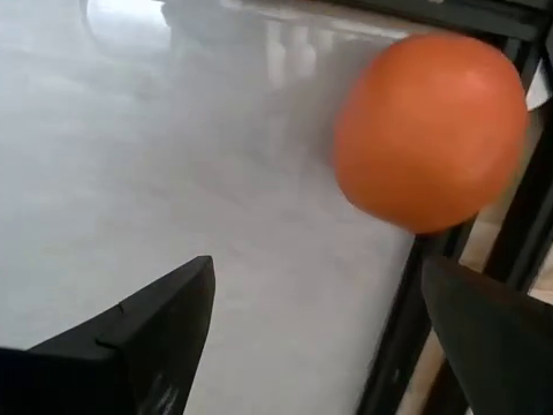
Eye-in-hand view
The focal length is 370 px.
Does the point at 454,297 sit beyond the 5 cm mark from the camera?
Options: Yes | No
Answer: Yes
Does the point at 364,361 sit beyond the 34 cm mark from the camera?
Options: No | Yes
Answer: No
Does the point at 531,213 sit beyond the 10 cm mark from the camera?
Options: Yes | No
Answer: Yes
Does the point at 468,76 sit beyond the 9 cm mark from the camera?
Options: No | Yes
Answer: Yes
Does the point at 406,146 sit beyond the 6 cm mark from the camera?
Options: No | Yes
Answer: Yes
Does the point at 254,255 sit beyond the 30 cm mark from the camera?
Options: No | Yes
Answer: No
